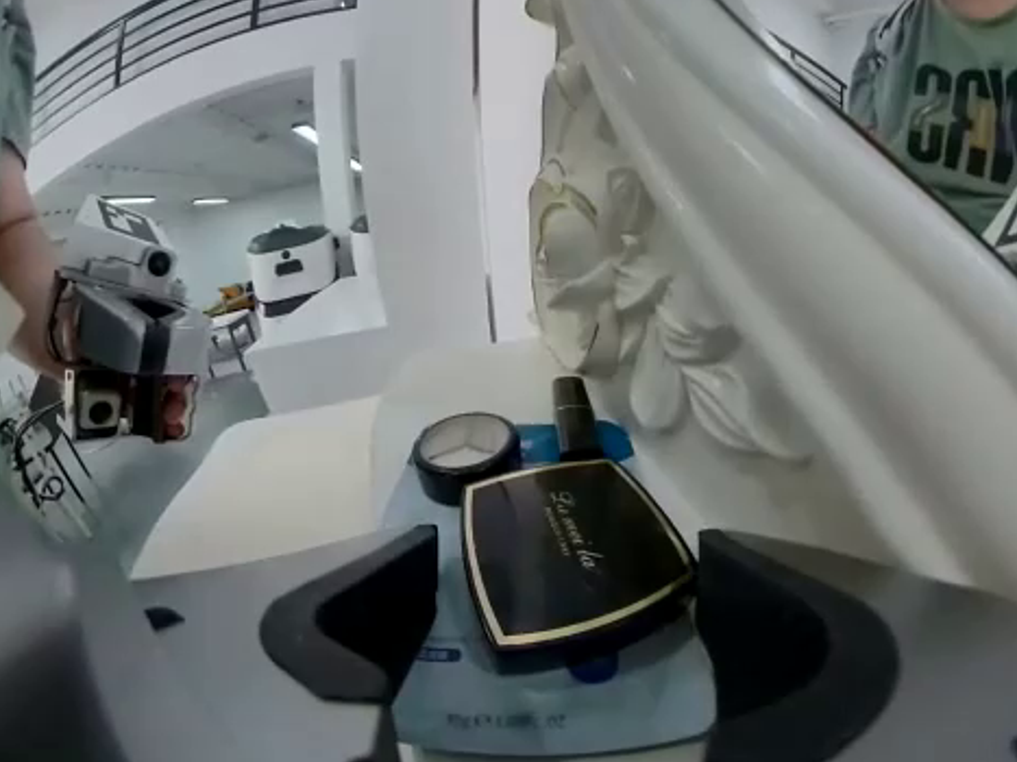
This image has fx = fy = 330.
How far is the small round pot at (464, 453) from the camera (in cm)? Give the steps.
True size ≈ 4.8 cm
Edges: (421, 479), (508, 421)
Size in pixels = √((508 − 421)² + (479 − 421)²) = 105 px
Depth = focal length × true size / size in pixels = 330 × 4.8 / 105 = 15.1 cm
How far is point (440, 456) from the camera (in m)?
0.136
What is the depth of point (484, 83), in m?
0.532
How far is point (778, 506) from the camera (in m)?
0.084
